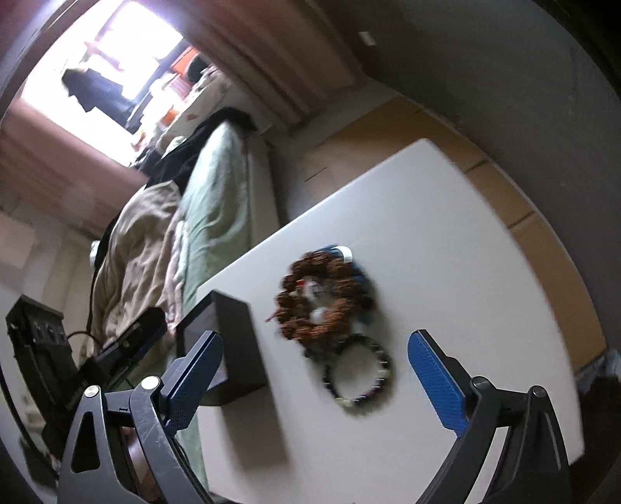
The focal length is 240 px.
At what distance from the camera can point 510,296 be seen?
0.134 metres

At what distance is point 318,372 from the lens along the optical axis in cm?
21.2

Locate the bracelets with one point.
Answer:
(329, 310)

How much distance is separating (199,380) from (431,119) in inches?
44.15

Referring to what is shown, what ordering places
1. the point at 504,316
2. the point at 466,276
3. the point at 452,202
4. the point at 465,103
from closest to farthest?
the point at 504,316
the point at 466,276
the point at 452,202
the point at 465,103

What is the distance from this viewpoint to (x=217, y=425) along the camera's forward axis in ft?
0.832

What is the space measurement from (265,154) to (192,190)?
25.34 inches

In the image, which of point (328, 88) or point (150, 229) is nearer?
point (150, 229)

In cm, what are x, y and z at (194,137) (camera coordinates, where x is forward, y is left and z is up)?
(93.8, 58.1, 63.1)

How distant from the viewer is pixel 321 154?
3.681 ft

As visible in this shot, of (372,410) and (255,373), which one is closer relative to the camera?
(372,410)

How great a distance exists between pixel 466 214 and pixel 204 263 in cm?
48.4

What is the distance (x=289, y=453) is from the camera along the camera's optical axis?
0.187 meters

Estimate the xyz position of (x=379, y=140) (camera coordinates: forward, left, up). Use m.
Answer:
(0.925, -0.288, 0.560)

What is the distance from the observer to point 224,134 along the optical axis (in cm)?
89.1

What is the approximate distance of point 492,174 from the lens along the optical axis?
568 mm

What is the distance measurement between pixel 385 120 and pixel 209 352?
1.196 meters

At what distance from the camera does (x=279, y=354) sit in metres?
0.247
